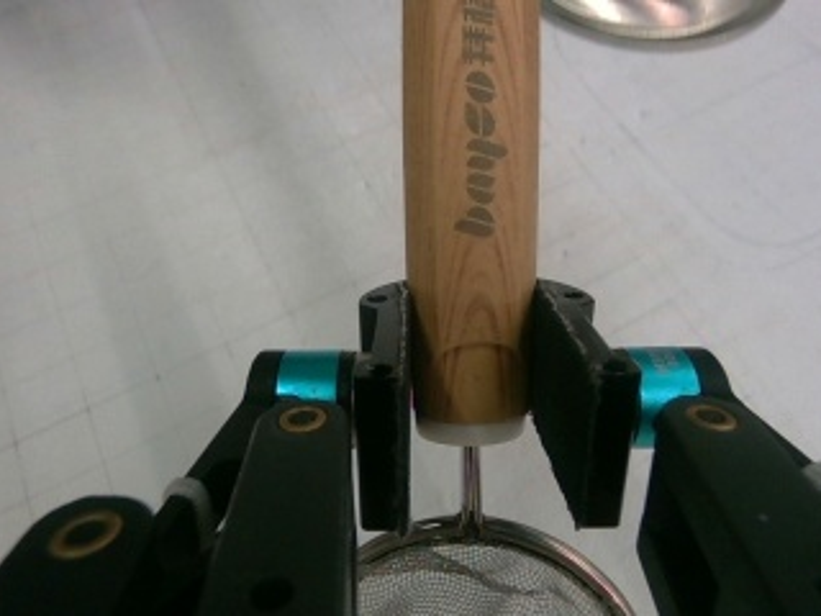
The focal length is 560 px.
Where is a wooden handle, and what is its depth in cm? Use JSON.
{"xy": [468, 37], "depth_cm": 7.9}
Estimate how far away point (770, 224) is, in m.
0.20
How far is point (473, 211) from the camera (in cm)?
8.1
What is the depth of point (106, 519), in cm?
5.2
